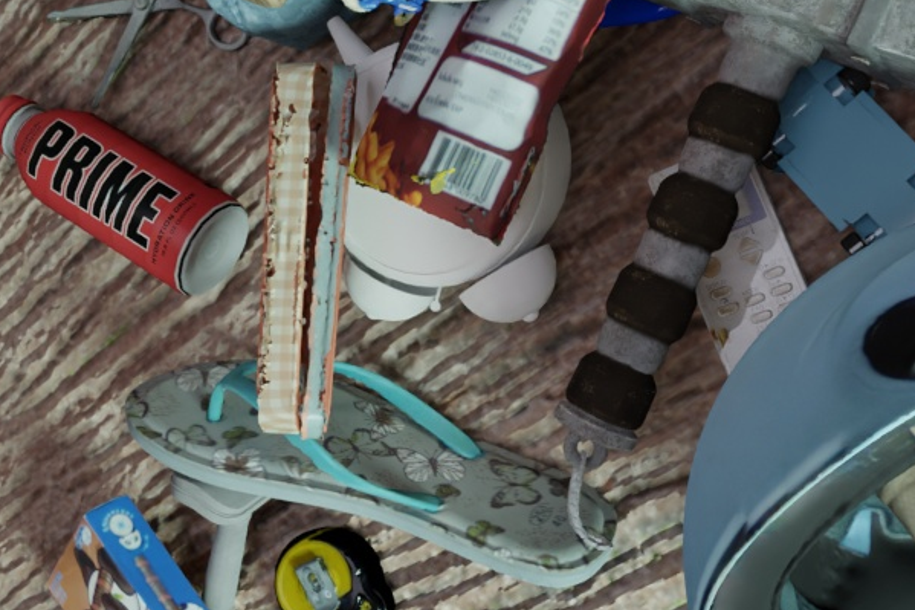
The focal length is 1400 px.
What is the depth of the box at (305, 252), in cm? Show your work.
Endpoints: (315, 62), (289, 436)
Physical size ≈ 18.2 cm
Size in the image = sqrt((315 - 289)^2 + (436 - 62)^2) = 375 px
Depth = focal length * physical size / size in the image = 1400 * 18.2 / 375 = 67.9 cm
